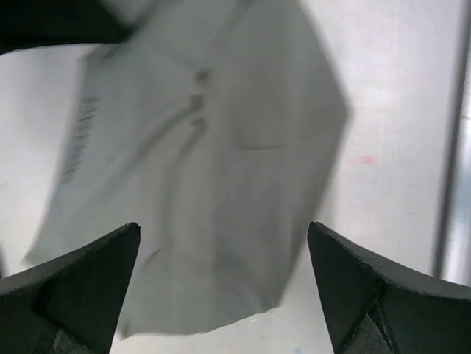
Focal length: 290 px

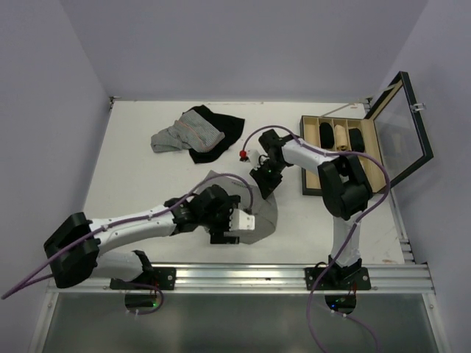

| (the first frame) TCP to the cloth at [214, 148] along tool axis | 7.8cm |
